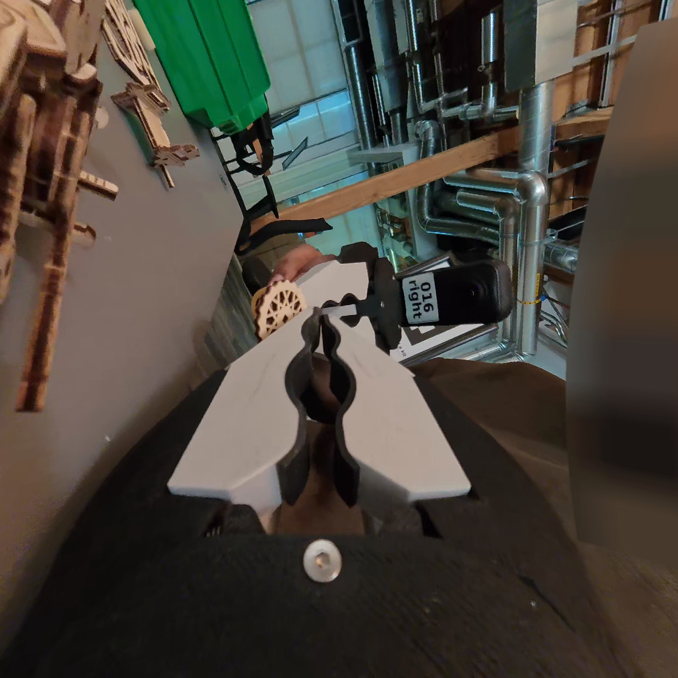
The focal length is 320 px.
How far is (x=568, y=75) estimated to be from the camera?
2.66 m

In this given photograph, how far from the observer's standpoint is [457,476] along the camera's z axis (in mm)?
68

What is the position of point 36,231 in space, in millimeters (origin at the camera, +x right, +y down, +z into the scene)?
(-85, -30, 86)

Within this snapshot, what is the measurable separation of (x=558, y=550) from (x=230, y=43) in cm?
45.8

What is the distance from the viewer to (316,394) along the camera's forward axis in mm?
333

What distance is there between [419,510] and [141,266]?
14.4 centimetres

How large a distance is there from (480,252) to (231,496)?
4116 millimetres

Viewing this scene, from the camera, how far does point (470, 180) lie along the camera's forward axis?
2.89 meters

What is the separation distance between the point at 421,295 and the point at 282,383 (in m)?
0.20

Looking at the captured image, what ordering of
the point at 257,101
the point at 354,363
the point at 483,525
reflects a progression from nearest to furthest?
the point at 483,525 → the point at 354,363 → the point at 257,101

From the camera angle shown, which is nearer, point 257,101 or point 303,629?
point 303,629

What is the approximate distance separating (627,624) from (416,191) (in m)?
4.55

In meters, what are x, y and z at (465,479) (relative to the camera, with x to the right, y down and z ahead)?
(0.026, 0.029, 0.067)

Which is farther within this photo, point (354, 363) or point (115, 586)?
point (354, 363)

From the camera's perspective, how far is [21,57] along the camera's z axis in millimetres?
39

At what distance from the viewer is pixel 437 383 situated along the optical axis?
0.37m

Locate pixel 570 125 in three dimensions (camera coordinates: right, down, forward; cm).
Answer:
(174.1, -161.4, 250.8)

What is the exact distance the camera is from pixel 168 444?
0.07m

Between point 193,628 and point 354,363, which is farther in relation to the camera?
point 354,363

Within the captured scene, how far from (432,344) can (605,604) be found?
2.172 feet

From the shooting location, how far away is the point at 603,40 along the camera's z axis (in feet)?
8.15

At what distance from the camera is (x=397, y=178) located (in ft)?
9.05

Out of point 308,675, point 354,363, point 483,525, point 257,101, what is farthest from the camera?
point 257,101
